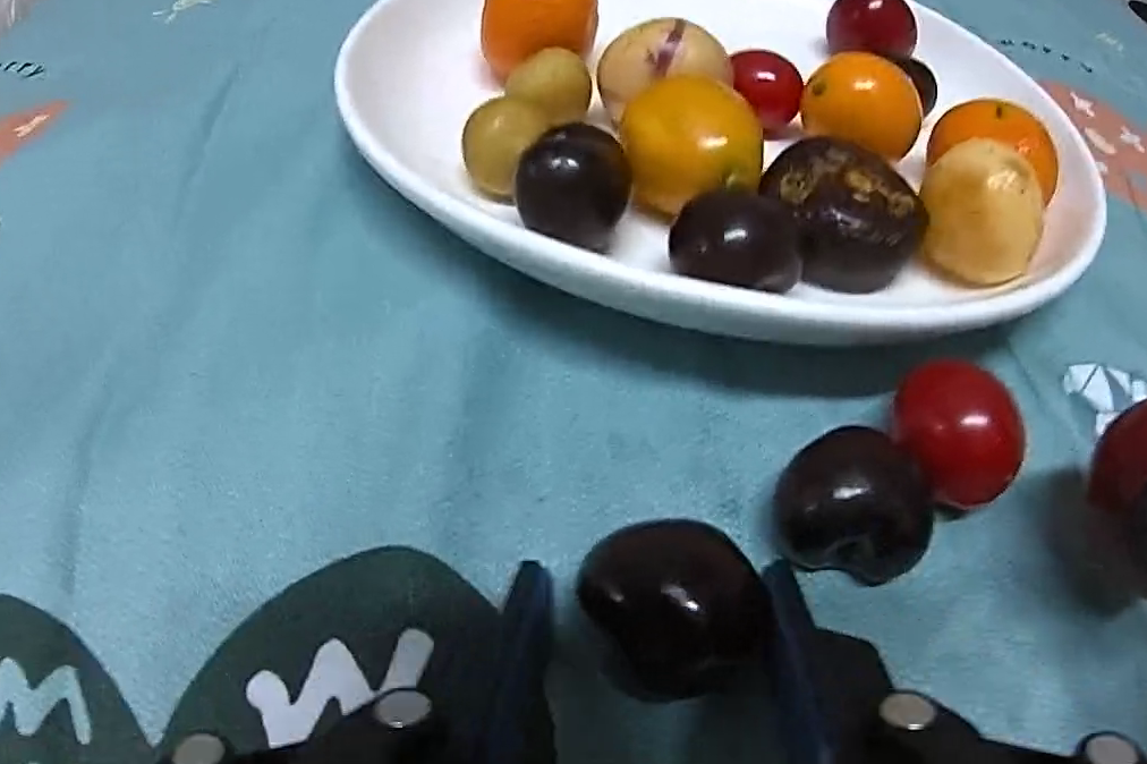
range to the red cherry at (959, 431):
5.2 inches
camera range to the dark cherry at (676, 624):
4.2 inches
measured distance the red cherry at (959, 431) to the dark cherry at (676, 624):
2.8 inches
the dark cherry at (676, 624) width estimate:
1.1 inches
